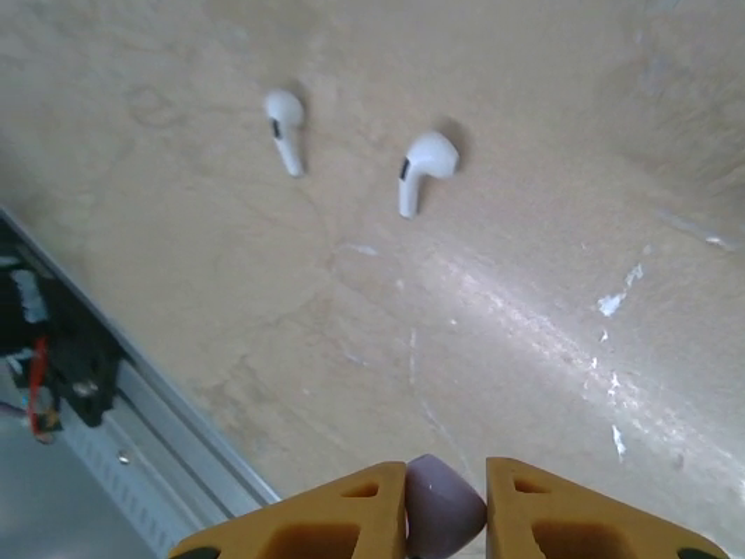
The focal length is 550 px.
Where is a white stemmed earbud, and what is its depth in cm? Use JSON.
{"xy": [284, 129], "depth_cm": 21.4}
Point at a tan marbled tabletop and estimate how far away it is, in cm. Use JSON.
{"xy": [658, 150], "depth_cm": 15.3}
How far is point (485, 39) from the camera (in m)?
0.175
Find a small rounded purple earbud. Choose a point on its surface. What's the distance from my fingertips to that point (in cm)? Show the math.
Where the fingertips would meet: at (448, 485), depth ~ 9.4 cm
Small rounded purple earbud: at (444, 517), depth ~ 8.7 cm
Ahead = object depth - fingertip depth = 8.7 - 9.4 = -0.7 cm
Right of the fingertips ~ -0.1 cm
Down from the fingertips ~ 0.3 cm
Straight-line distance = sqrt(ahead**2 + right**2 + down**2) = sqrt((-0.7)**2 + (-0.1)**2 + 0.3**2) = 0.8 cm
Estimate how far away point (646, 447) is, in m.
0.171
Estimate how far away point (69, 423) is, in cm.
38.9
